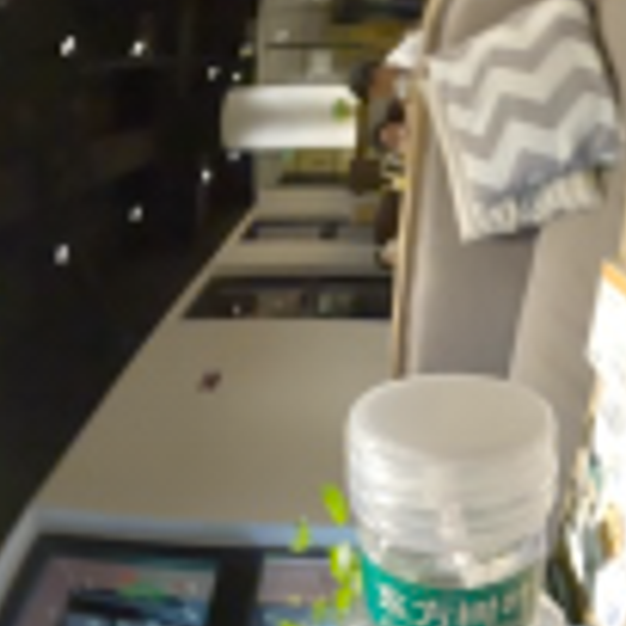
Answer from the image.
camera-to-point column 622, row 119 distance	80 cm
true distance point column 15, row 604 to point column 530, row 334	204 cm
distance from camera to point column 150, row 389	296 cm
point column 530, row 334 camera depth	120 cm
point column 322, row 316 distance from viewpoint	399 cm
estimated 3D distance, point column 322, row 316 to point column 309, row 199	261 cm
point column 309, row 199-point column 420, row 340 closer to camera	Point column 420, row 340
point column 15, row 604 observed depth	161 cm
